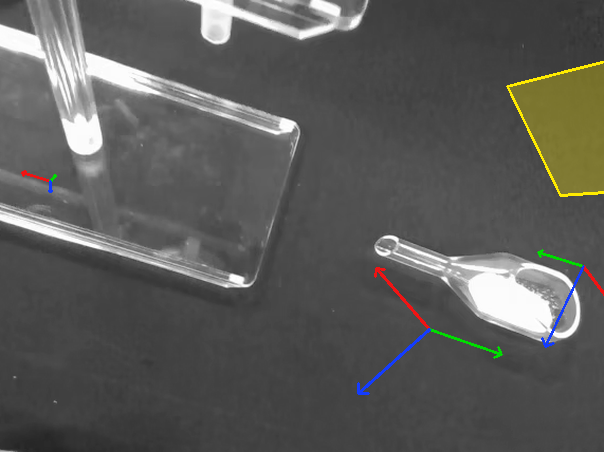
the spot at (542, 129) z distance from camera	38 cm
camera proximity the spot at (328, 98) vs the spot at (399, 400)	The spot at (399, 400)
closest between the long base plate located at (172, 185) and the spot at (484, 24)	The long base plate located at (172, 185)
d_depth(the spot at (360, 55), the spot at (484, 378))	6 cm
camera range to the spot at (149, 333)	29 cm
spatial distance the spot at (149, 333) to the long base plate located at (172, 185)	8 cm
